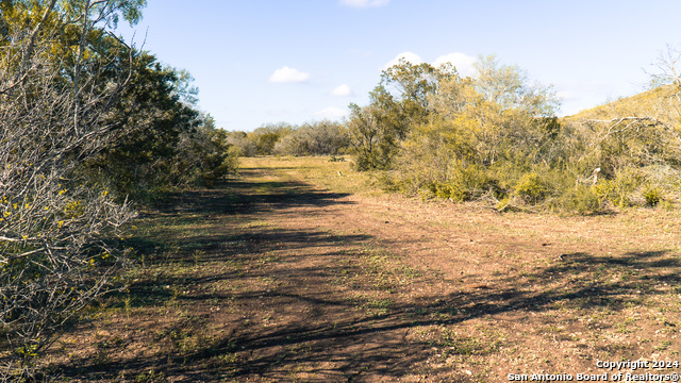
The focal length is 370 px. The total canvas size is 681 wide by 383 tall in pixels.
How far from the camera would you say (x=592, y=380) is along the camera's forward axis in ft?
12.1

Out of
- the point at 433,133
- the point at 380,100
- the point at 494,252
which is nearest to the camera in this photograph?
the point at 494,252

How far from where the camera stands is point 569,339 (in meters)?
4.40

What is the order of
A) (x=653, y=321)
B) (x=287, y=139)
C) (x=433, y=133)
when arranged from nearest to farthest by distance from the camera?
1. (x=653, y=321)
2. (x=433, y=133)
3. (x=287, y=139)

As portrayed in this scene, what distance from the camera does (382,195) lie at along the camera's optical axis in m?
17.9

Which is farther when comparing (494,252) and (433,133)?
(433,133)

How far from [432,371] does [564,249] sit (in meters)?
5.73

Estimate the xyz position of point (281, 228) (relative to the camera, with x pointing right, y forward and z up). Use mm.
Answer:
(-1804, 11188, -1122)

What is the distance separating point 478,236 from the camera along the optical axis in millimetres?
9453

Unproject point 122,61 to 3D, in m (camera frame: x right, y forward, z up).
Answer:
(-6.62, 11.14, 3.97)

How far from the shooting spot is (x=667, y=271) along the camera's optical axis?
6.31 metres

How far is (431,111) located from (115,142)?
15.7 m

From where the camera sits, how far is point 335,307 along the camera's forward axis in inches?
216

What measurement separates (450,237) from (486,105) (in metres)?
6.55

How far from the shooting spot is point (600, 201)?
1098 cm

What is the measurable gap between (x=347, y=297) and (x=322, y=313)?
2.15ft

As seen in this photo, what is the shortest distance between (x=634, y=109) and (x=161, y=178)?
17395 millimetres

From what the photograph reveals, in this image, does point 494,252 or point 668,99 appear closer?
point 494,252

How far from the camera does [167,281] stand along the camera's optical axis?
21.6ft

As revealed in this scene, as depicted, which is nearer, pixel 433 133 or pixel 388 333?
pixel 388 333

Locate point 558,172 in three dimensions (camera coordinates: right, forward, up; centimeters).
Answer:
(721, 1213, 62)

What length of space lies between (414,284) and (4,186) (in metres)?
5.51

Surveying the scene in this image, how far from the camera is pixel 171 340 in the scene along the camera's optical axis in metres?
4.55
